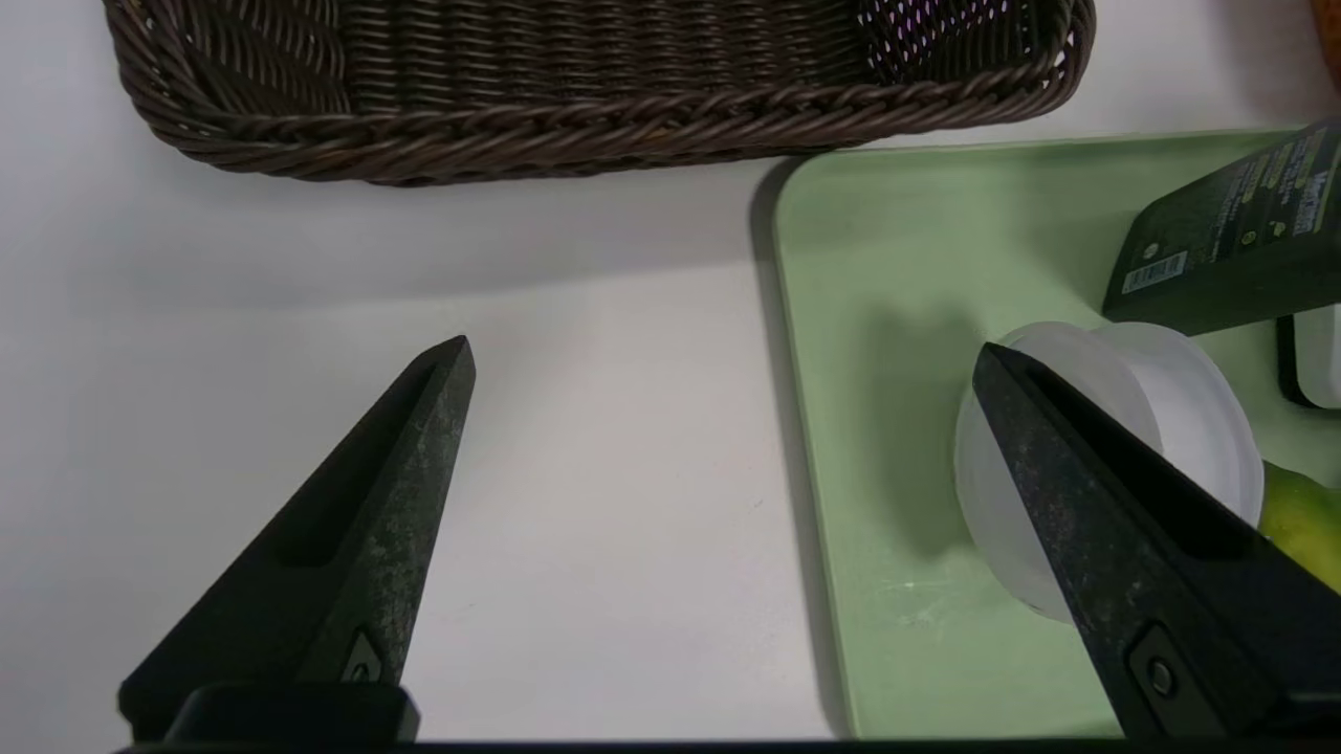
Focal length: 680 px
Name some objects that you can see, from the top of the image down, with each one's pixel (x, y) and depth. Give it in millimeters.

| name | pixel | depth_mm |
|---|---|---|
| brown wicker basket | [396, 92] | 284 |
| green tray | [897, 267] | 308 |
| white and black object | [1309, 341] | 309 |
| white plastic cup | [1153, 380] | 206 |
| green fruit | [1301, 515] | 251 |

